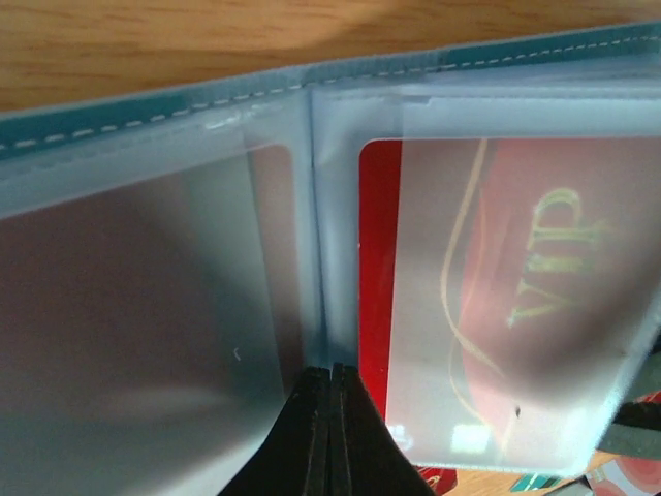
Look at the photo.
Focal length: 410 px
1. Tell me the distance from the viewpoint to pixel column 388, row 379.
The camera is 9.6cm from pixel column 388, row 379.
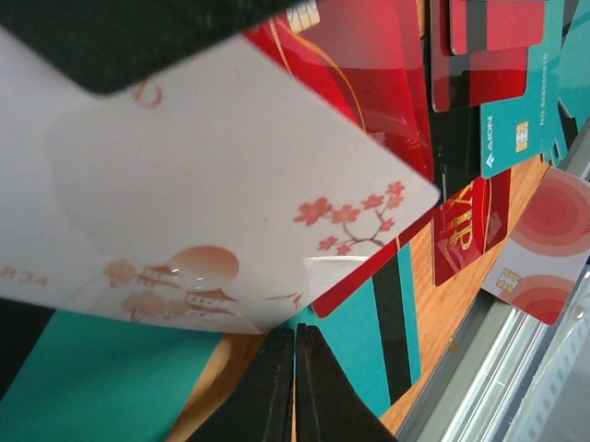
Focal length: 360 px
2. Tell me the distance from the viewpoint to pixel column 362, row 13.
The camera is 8.3cm from pixel column 362, row 13.
